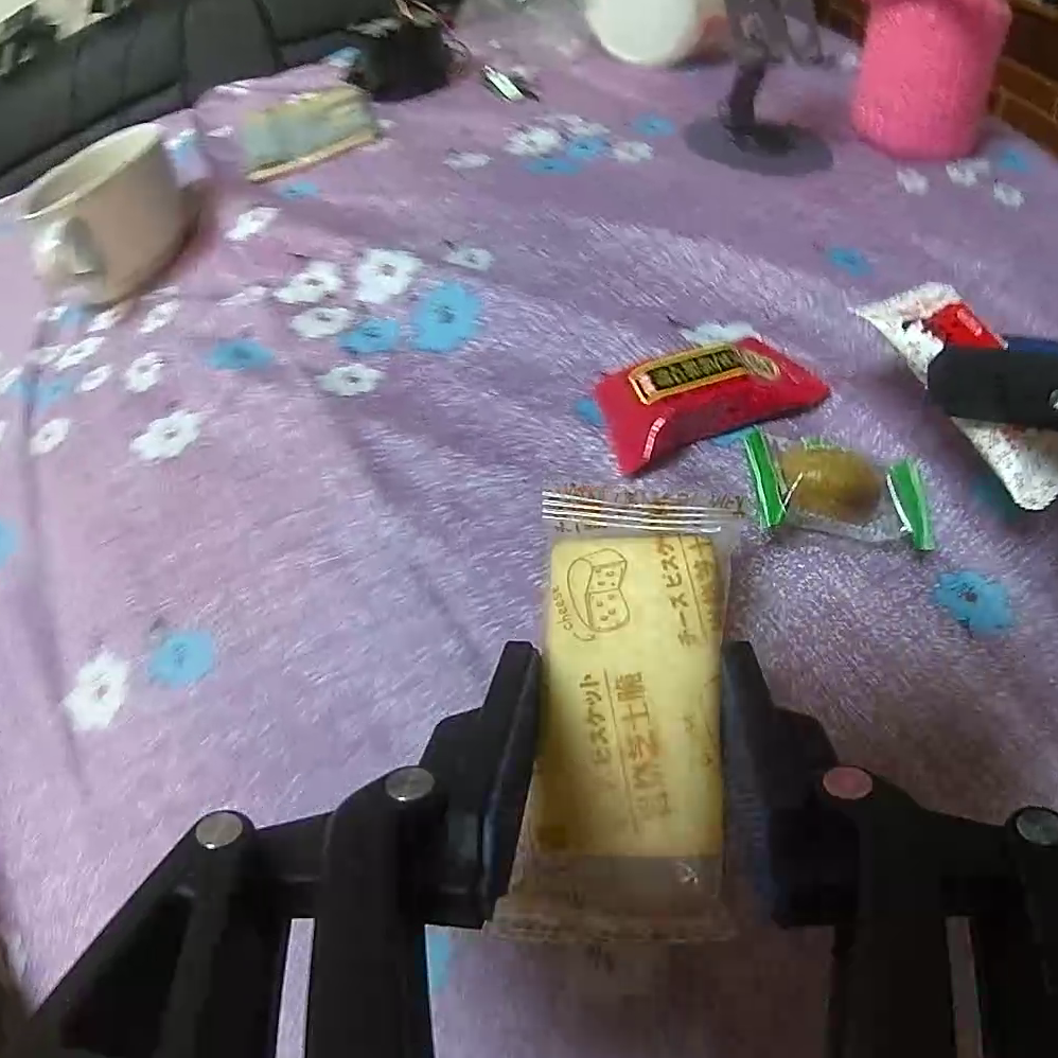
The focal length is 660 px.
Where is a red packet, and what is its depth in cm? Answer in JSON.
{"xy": [673, 402], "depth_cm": 17.3}
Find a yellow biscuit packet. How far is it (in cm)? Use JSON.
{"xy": [620, 857], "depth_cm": 9.7}
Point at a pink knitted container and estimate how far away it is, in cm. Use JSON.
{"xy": [938, 29], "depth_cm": 24.3}
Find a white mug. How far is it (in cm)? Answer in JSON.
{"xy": [107, 215], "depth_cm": 19.5}
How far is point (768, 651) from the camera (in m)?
0.148
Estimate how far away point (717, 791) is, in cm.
10.4
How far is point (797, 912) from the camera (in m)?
0.062
